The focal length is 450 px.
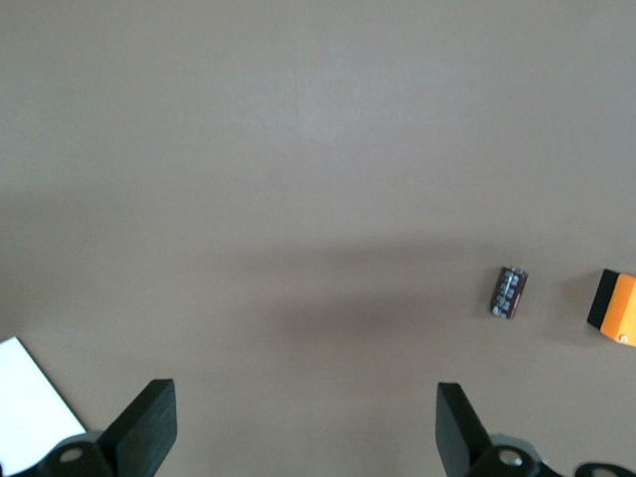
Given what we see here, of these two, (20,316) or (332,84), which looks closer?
(332,84)

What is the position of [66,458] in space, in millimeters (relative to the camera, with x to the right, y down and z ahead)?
(-69, 60, 125)

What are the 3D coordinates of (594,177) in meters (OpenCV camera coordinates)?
(0.343, -0.076, 0.533)

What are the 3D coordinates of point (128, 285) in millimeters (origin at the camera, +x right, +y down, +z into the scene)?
(-245, 61, 586)

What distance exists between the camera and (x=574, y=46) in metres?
0.51

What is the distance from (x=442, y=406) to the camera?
14.5cm

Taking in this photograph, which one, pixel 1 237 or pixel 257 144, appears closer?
pixel 257 144

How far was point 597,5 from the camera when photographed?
499mm

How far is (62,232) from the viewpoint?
579 mm

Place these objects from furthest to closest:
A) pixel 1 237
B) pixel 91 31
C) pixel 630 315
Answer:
1. pixel 1 237
2. pixel 91 31
3. pixel 630 315

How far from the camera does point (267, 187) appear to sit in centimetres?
55.6

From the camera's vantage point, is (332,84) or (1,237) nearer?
(332,84)

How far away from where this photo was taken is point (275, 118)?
1.777 feet

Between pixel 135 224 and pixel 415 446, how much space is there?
0.47 meters

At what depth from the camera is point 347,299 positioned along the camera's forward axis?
574mm

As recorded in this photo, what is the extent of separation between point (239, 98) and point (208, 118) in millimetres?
46

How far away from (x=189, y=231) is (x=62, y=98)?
0.22 m

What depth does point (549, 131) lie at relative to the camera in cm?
52.6

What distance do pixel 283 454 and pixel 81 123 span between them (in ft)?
1.66

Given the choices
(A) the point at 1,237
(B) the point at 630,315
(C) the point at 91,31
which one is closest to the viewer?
(B) the point at 630,315

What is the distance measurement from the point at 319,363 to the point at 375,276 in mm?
139

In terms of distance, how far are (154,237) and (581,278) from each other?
0.55 m

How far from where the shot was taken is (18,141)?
56.3 cm
